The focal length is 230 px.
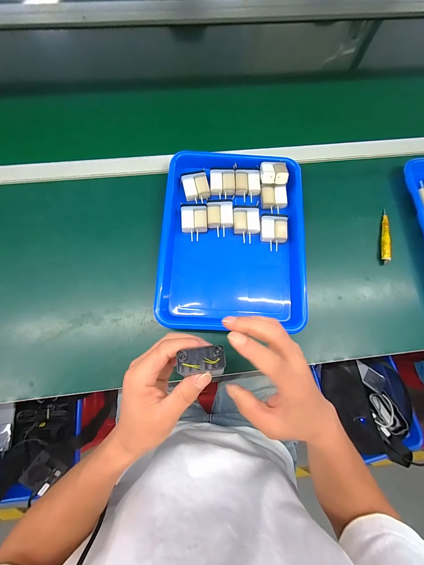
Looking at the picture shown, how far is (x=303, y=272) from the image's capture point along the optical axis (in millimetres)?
393

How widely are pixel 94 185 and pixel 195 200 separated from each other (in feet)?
0.703

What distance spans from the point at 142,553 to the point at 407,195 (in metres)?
0.679

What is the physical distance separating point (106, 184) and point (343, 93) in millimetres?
1109

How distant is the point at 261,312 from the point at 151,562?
1.034 feet

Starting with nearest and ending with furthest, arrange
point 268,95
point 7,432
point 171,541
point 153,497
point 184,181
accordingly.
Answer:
point 171,541
point 153,497
point 184,181
point 7,432
point 268,95

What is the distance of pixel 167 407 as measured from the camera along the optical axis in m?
0.227

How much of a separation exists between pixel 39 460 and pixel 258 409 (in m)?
0.568

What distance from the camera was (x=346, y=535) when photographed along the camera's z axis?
27.9 cm

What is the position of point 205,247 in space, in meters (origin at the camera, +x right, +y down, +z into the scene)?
(-0.012, -0.062, 0.417)

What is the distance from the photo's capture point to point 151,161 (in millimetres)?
474

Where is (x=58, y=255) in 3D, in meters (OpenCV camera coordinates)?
(-0.283, -0.050, 0.429)

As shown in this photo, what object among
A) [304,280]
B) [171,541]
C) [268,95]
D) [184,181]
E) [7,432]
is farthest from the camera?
[268,95]

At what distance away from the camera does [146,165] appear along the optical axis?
0.472 m

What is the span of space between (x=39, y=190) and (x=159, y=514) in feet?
1.828

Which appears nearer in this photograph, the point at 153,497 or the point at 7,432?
the point at 153,497

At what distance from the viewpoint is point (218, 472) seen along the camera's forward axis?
0.350m

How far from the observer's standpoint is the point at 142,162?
473mm

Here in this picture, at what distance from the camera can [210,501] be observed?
11.87 inches

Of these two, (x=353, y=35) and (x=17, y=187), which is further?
(x=353, y=35)

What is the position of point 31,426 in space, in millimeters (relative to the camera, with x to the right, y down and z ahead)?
(-431, 346, 555)

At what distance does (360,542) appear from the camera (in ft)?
0.860

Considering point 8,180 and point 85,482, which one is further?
point 8,180
